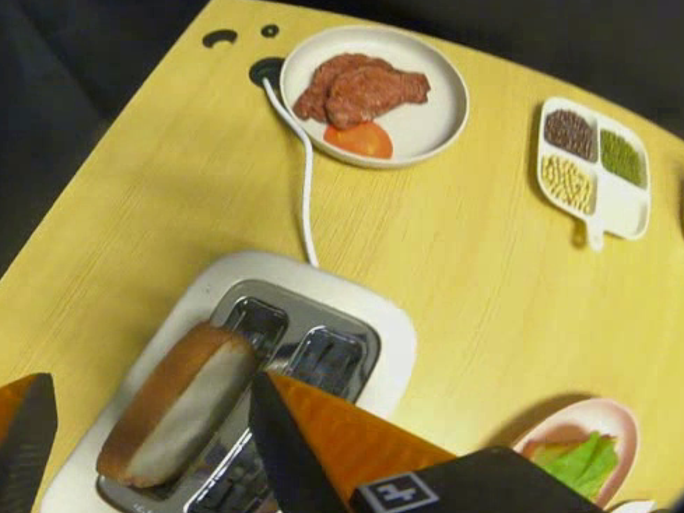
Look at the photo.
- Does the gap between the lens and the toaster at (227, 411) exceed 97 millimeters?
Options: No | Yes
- Yes
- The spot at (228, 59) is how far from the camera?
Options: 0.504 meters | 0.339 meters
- 0.504 meters
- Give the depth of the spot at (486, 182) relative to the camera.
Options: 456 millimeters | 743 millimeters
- 456 millimeters
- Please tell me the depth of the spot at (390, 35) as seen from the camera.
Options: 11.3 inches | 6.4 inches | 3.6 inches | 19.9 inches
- 19.9 inches
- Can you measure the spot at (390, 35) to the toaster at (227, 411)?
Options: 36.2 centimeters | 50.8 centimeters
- 50.8 centimeters
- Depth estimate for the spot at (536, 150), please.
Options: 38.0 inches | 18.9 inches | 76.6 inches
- 18.9 inches
